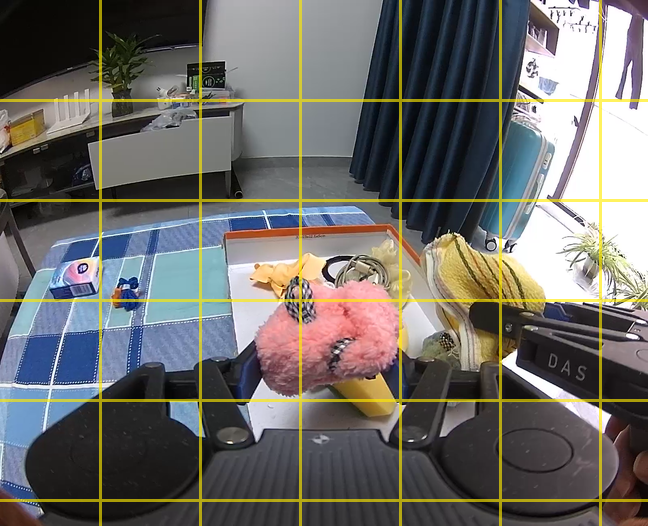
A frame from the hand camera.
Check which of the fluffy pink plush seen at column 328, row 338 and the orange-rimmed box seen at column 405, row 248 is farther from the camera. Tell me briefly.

It's the orange-rimmed box.

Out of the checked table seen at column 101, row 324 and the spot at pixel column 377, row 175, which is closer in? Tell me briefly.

The checked table seen at column 101, row 324, I think.

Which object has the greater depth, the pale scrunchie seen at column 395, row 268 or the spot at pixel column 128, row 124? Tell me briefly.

Probably the spot at pixel column 128, row 124.

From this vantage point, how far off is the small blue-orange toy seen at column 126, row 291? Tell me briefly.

29.4 centimeters or so.

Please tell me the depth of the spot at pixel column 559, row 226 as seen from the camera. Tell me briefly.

It's 188.4 centimeters away.

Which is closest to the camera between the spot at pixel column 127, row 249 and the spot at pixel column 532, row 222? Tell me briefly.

Should be the spot at pixel column 127, row 249.

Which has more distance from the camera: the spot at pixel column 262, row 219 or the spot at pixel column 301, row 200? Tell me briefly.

It's the spot at pixel column 301, row 200.

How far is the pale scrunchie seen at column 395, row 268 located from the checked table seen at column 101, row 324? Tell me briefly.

It's about 35.6 centimeters.

